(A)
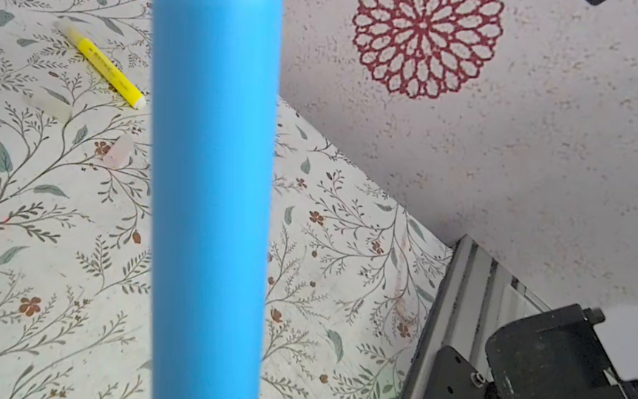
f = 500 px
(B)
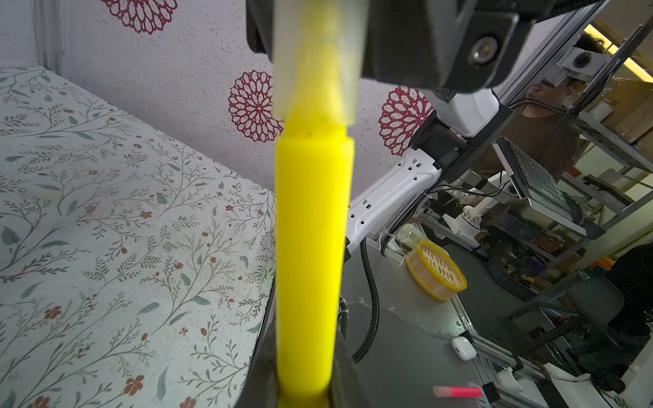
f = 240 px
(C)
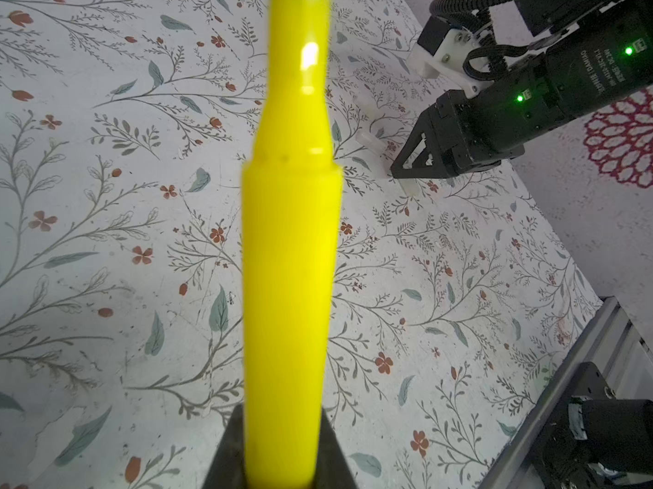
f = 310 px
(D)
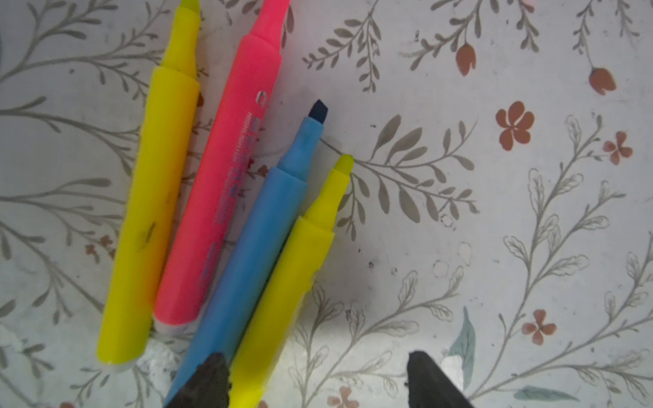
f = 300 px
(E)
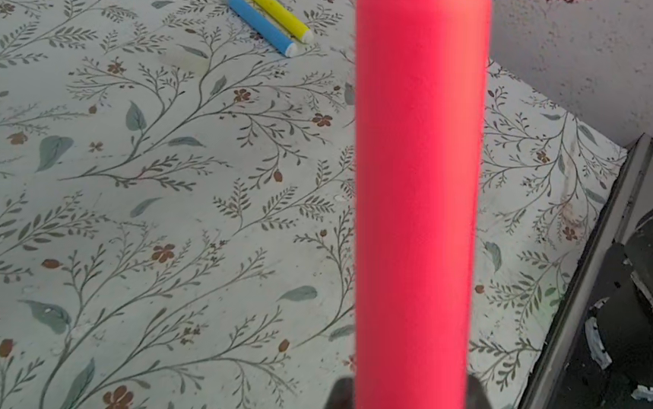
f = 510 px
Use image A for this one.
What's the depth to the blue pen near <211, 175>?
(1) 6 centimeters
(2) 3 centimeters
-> (1) 6 centimeters
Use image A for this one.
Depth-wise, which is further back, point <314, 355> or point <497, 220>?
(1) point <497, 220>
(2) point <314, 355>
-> (1) point <497, 220>
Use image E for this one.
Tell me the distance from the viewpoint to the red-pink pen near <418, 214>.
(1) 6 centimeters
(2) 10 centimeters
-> (1) 6 centimeters
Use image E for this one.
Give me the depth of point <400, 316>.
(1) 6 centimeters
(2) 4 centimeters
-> (1) 6 centimeters
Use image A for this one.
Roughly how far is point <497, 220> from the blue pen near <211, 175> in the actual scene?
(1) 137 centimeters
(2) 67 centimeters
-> (2) 67 centimeters
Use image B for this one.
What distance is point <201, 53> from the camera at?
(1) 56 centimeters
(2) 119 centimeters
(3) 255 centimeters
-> (1) 56 centimeters
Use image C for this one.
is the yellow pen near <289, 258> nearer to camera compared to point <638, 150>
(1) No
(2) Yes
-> (2) Yes
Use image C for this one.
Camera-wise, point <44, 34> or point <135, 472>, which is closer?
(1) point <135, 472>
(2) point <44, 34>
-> (1) point <135, 472>
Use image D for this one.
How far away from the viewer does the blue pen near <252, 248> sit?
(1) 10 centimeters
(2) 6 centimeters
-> (1) 10 centimeters
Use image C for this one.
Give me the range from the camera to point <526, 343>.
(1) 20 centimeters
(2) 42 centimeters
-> (2) 42 centimeters
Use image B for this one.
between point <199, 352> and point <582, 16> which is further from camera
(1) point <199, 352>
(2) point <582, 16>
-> (2) point <582, 16>
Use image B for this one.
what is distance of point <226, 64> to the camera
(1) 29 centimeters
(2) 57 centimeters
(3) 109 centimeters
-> (2) 57 centimeters
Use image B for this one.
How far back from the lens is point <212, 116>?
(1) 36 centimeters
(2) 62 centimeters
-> (2) 62 centimeters
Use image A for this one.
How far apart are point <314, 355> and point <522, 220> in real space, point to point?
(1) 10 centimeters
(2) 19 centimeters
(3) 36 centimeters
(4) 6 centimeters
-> (3) 36 centimeters
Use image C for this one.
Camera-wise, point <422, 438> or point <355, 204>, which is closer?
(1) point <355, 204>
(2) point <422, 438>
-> (2) point <422, 438>
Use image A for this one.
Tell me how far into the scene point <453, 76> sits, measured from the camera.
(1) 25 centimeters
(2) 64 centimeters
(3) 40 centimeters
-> (2) 64 centimeters
